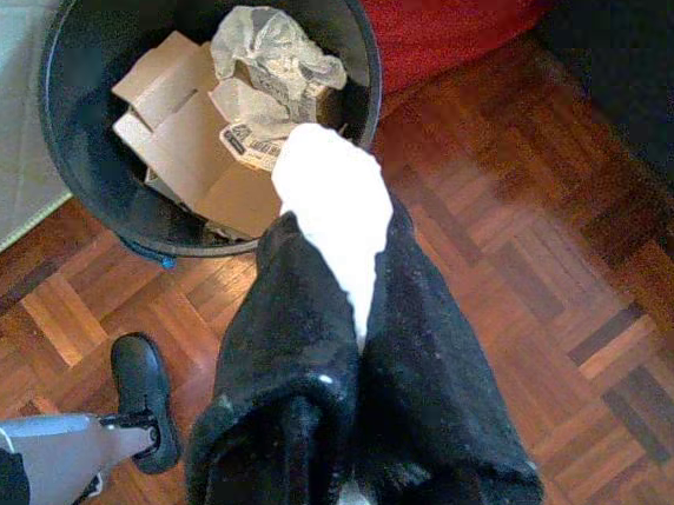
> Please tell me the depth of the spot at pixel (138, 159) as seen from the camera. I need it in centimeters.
53.2 centimetres
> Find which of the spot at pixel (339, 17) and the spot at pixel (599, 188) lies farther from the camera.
the spot at pixel (599, 188)
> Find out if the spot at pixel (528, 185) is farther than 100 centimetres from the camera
no
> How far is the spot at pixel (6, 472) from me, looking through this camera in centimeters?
31.8 centimetres
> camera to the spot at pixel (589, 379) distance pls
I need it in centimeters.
68.0 centimetres
